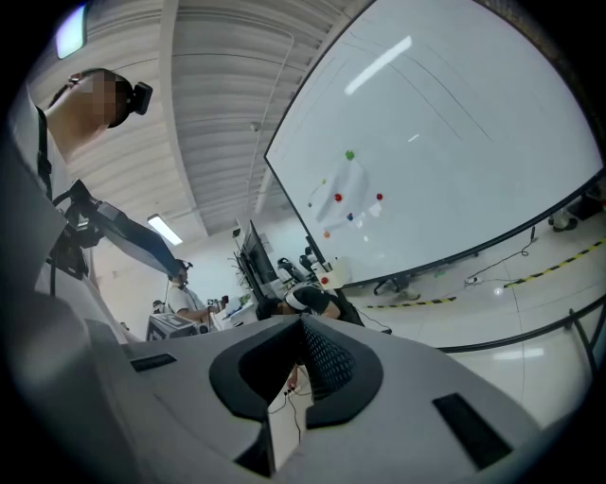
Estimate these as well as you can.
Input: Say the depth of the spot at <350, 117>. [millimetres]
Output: Roughly 432 millimetres
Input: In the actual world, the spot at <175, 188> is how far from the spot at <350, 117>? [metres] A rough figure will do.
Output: Roughly 2.74 metres
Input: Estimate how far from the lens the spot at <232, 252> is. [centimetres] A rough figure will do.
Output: Roughly 375 centimetres
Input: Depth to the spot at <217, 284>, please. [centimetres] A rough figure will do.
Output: Roughly 331 centimetres
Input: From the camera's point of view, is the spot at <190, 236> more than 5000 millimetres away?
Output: No
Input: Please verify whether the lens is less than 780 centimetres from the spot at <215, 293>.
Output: Yes
